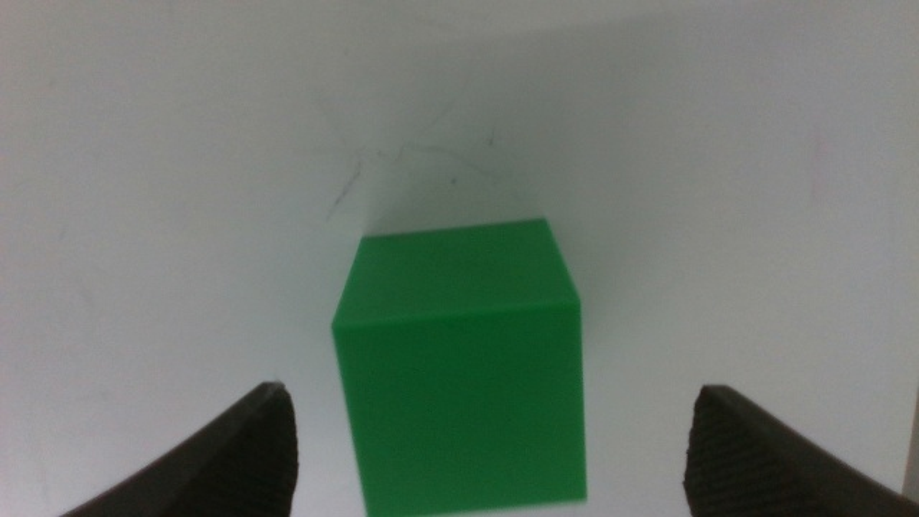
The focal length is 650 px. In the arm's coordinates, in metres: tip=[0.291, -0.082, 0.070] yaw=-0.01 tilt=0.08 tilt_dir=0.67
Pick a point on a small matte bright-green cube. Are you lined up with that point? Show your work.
Small matte bright-green cube: pixel (460, 365)
Going straight down, the gripper lands at: (484, 408)
Error right in the picture ≈ -0.004 m
Error up in the picture ≈ 0.010 m
Picture right, in the arm's axes = (cos(yaw), sin(yaw)) = (cos(-0.01), sin(-0.01)) = (1.000, -0.010)
Picture up, in the arm's axes = (-sin(yaw), cos(yaw)) = (0.010, 1.000)
Move = error right × picture right + error up × picture up = -0.004 × (1.000, -0.010) + 0.010 × (0.010, 1.000) = (-0.004, 0.010) m
Goal = tip + move = (0.291, -0.082) + (-0.004, 0.010) = (0.287, -0.072) m
Distance to move = √((-0.004)² + 0.010²) = 0.011 m
Lined up (within 0.02 m)? 0.011 < 0.02, so yes
